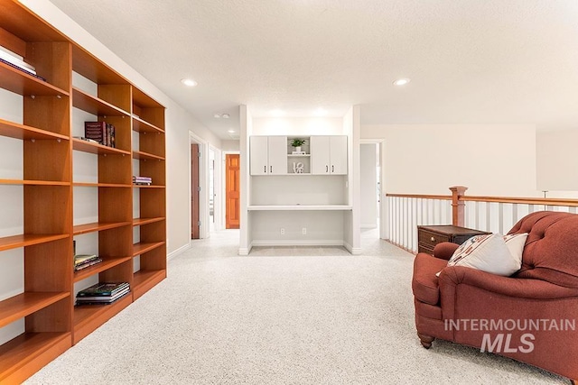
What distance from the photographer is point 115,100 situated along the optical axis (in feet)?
8.19

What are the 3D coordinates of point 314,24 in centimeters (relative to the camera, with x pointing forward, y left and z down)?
(216, -21, -139)

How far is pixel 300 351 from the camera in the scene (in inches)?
66.4

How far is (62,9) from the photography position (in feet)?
6.59

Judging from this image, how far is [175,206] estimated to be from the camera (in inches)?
162

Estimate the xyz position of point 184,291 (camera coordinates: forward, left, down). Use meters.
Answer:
(2.72, 1.08, 1.03)

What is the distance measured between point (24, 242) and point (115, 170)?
3.78ft

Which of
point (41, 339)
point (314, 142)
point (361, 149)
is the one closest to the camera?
point (41, 339)

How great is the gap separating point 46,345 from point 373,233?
6.07 metres

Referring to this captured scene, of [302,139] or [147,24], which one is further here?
[302,139]

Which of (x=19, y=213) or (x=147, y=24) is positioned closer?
(x=19, y=213)

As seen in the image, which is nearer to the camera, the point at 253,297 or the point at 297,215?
the point at 253,297

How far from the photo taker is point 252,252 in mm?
4426

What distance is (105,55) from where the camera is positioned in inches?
98.5

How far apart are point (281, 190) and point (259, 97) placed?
1.77m

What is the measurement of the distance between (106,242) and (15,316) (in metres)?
1.12

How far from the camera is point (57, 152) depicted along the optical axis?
5.83 ft

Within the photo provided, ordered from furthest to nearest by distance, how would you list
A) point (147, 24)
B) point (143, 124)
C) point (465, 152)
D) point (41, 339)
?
1. point (465, 152)
2. point (143, 124)
3. point (147, 24)
4. point (41, 339)

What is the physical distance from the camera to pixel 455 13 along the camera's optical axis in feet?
6.63

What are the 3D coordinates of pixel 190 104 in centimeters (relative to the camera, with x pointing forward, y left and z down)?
(418, 158, -141)

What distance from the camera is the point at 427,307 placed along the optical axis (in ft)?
5.35

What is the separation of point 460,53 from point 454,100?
1.71m

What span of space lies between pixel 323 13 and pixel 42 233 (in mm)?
2571
